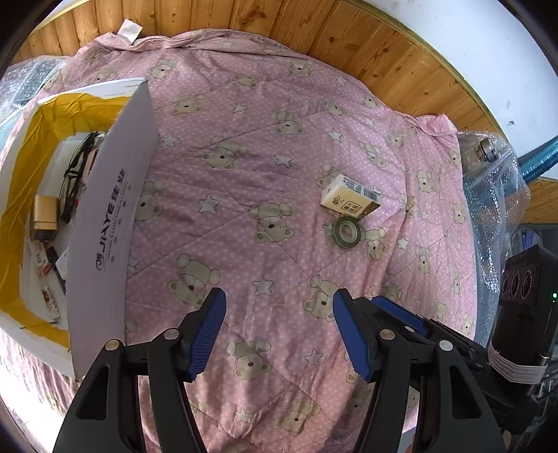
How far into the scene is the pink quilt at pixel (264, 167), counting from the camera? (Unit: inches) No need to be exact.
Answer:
12
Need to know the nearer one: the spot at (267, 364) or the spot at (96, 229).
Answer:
spot at (96, 229)
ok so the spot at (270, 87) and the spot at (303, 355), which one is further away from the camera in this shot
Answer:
spot at (270, 87)
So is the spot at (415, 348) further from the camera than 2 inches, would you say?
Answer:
yes
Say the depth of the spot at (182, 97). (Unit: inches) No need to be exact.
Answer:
11
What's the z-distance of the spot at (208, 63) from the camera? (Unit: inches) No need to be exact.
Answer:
12
